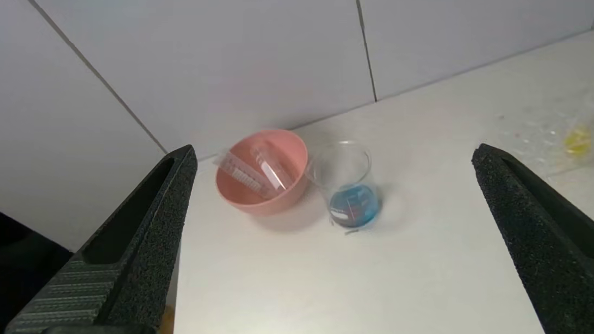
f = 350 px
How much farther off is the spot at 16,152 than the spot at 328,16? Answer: Roughly 9.6 cm
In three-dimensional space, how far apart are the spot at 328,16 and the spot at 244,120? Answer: Roughly 23.3 cm
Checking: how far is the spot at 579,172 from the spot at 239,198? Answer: Roughly 48.5 cm
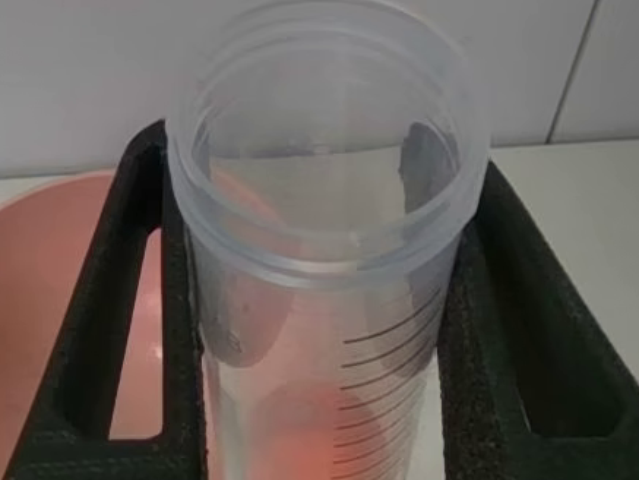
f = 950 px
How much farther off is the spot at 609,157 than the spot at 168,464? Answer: Roughly 41.0 cm
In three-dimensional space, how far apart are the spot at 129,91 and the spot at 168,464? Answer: Roughly 35.9 cm
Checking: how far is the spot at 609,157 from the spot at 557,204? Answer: Roughly 4.4 cm
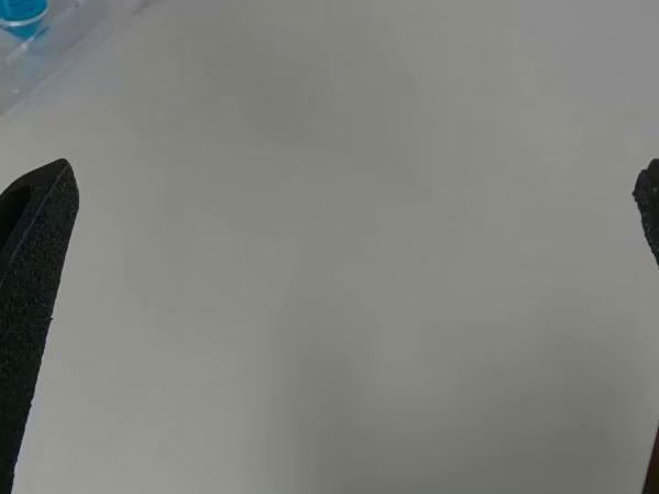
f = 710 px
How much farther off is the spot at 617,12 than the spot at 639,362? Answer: Roughly 12.9 cm
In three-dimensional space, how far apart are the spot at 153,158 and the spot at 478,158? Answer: Roughly 16.3 cm
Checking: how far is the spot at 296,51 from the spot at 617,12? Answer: Roughly 22.1 cm
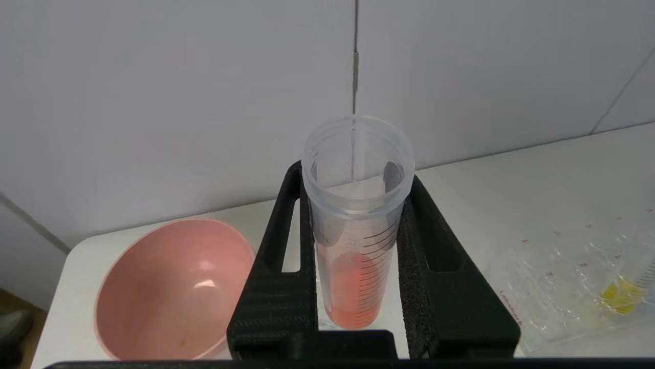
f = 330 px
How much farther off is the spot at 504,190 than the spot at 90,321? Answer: Roughly 9.4 cm
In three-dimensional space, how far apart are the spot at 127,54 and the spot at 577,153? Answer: Roughly 60.3 cm
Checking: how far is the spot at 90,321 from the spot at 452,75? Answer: Roughly 49.7 cm
